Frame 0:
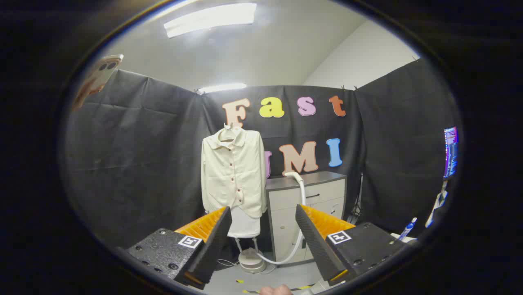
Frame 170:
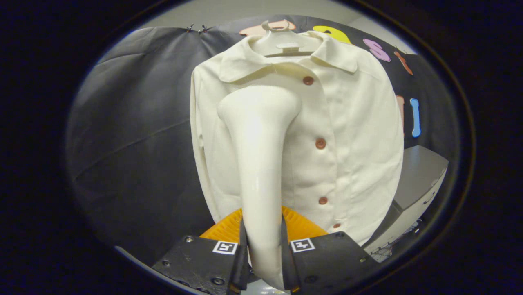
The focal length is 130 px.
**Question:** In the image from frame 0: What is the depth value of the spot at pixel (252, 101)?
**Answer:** Looks like 115.9 cm.

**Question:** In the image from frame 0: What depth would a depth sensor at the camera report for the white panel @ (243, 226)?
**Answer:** Maybe 73.3 cm.

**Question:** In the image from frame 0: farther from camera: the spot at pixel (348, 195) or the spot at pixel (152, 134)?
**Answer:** That's the spot at pixel (348, 195).

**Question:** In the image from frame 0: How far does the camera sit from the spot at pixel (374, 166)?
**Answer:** Roughly 105.5 cm.

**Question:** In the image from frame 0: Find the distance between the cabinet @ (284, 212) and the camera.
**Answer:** Its depth is about 75.3 cm.

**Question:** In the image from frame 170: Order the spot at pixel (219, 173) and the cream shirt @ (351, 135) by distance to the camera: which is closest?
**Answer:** That would be the cream shirt @ (351, 135).

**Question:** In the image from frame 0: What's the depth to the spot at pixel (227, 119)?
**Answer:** That's 113.7 cm.

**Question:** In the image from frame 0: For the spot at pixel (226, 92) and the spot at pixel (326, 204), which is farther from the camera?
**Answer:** the spot at pixel (226, 92)

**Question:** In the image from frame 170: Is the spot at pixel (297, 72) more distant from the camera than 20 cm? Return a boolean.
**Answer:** false

